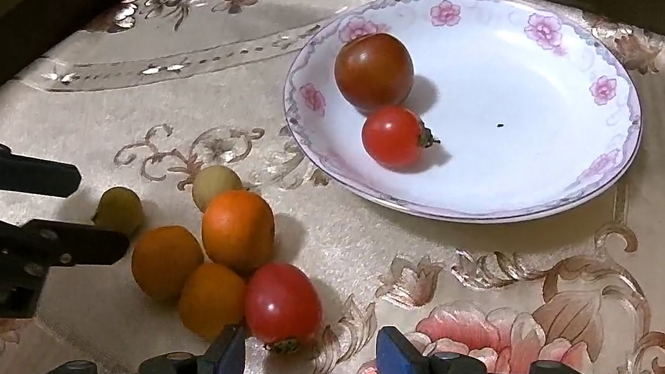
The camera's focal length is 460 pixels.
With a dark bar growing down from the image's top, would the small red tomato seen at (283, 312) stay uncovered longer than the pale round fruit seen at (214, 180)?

yes

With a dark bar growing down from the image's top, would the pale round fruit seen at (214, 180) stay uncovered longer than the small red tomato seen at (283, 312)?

no

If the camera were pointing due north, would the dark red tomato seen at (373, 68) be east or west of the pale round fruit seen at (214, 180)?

east

